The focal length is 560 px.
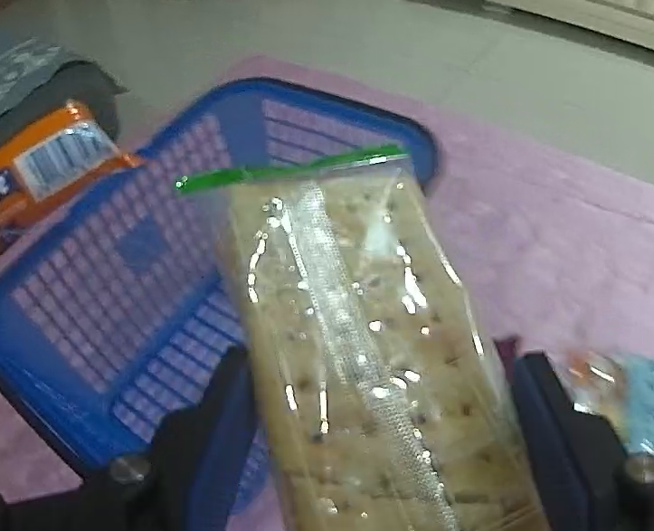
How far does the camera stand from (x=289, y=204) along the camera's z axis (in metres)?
0.13

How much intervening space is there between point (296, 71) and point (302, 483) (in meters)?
0.56

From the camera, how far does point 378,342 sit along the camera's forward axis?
0.11m

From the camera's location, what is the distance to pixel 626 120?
1.12 metres

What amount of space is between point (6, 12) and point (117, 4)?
690mm

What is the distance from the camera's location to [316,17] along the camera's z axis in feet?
5.05

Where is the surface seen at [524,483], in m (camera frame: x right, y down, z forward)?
(0.034, 0.040, 0.090)

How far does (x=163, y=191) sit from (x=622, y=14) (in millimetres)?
1387

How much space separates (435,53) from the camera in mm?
1351

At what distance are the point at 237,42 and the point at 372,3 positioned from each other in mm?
438

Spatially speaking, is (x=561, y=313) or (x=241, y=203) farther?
(x=561, y=313)

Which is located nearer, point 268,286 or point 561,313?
point 268,286

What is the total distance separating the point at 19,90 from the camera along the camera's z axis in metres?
0.67

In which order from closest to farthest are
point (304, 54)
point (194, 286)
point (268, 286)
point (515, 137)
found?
1. point (268, 286)
2. point (194, 286)
3. point (515, 137)
4. point (304, 54)

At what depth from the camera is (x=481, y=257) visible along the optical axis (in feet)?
1.30

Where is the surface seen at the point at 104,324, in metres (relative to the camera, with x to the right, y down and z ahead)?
(-0.145, 0.040, 0.340)

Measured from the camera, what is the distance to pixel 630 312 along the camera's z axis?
348 mm

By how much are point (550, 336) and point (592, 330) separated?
32 millimetres

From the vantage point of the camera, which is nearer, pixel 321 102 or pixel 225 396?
pixel 225 396

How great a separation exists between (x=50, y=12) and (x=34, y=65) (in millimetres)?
1561

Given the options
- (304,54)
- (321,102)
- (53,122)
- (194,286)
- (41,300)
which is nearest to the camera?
(53,122)

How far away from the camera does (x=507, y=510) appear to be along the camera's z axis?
0.09 m

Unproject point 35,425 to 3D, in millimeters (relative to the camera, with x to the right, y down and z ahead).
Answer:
(-128, 71, 211)
